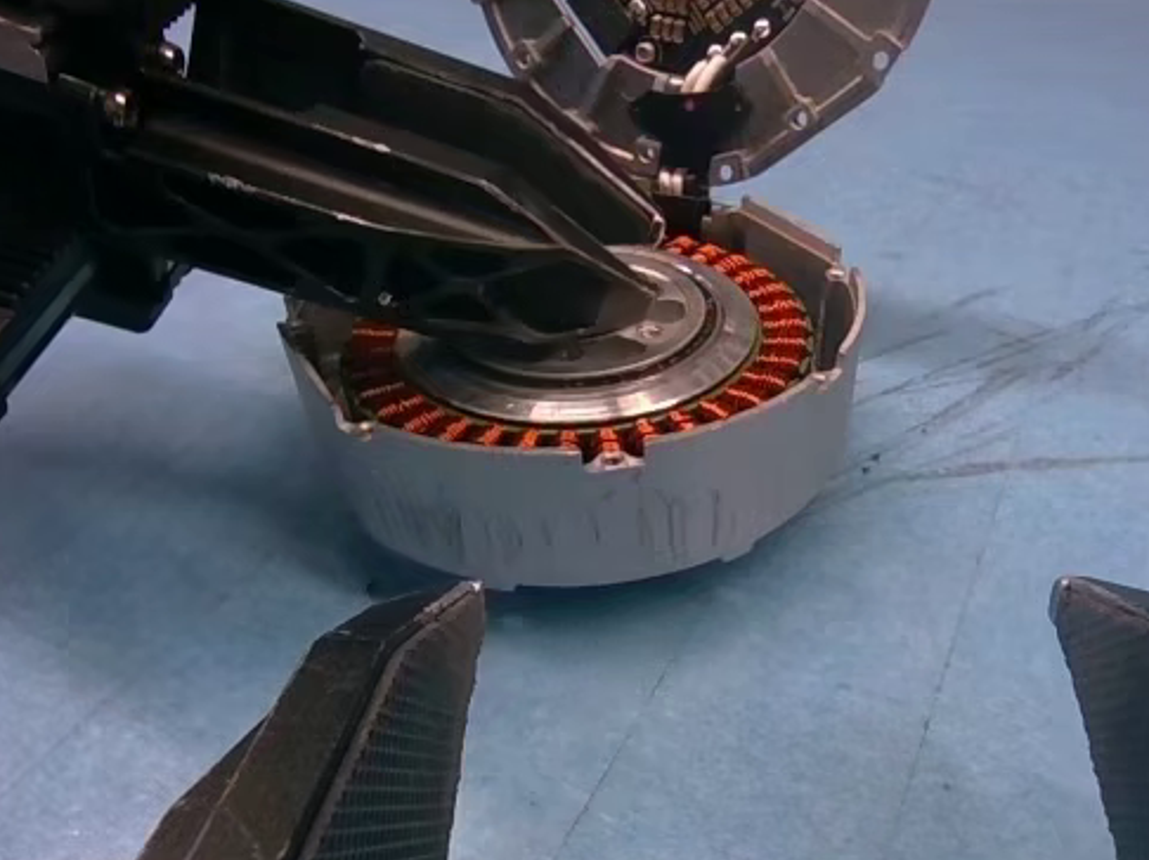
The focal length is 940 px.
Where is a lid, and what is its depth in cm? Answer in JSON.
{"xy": [703, 57], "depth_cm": 18.0}
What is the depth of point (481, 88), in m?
0.144
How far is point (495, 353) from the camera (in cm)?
14.6
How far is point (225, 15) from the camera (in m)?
0.135
